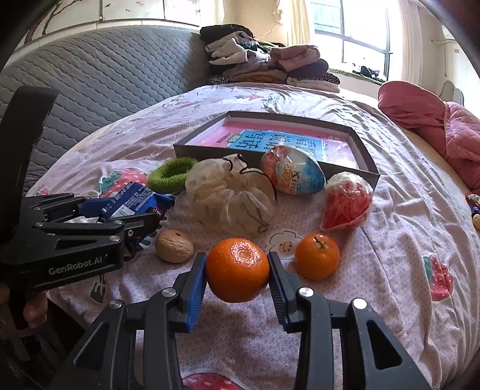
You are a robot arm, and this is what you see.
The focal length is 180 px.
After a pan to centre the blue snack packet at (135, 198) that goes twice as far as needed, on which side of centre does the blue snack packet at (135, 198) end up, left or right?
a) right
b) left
a
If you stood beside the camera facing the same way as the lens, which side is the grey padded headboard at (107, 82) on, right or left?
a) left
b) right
a
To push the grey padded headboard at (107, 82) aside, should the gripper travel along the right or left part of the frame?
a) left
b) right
a
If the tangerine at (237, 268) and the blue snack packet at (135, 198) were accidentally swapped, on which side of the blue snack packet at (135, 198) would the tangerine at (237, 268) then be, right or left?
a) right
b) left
b
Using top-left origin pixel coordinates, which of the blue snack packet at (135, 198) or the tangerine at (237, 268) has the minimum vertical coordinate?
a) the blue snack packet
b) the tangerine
a
